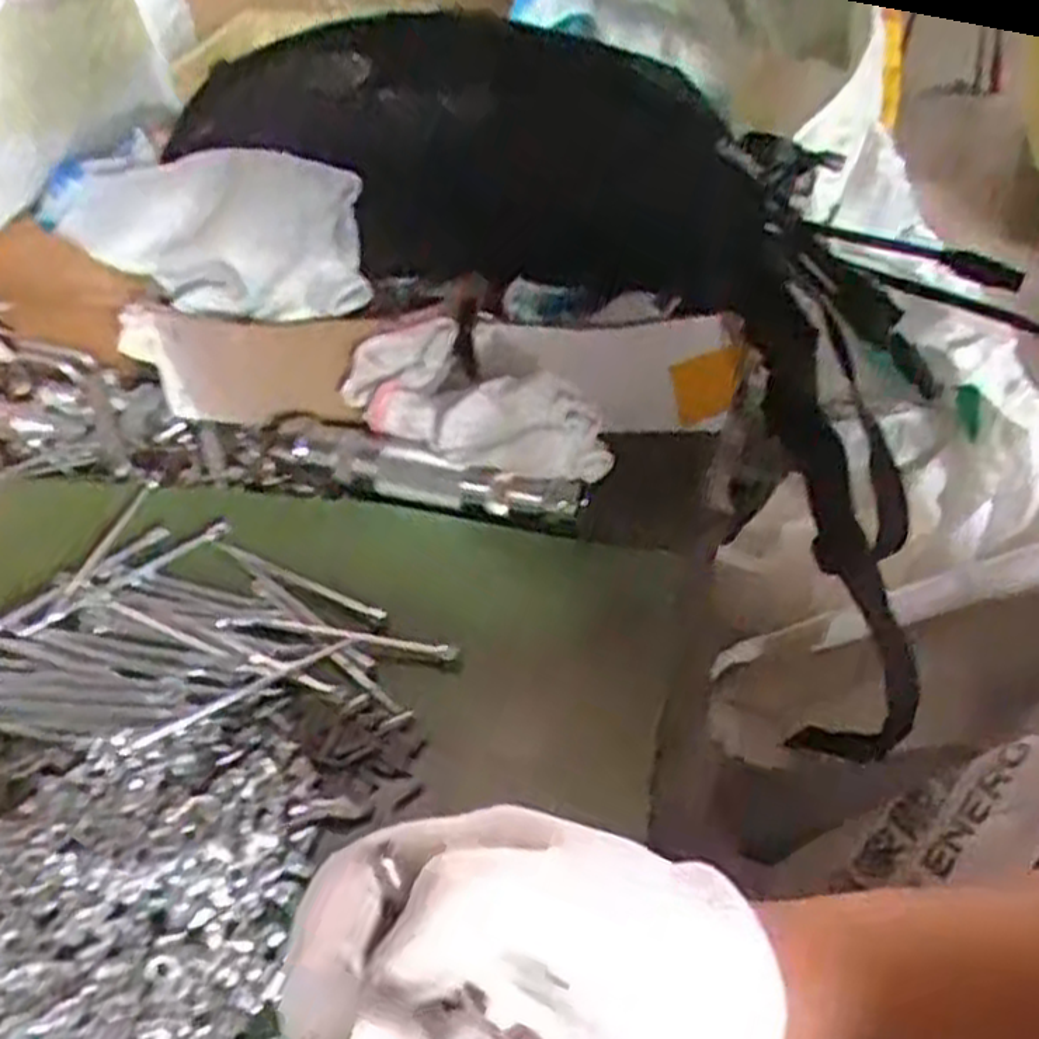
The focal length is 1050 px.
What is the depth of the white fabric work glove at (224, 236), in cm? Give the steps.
Opposite edges: (34, 218), (356, 218)
True size ≈ 14.1 cm
Apparent size = 356 − 34 = 322 px
Distance from the camera = focal length × true size / apparent size = 1050 × 14.1 / 322 = 46.0 cm
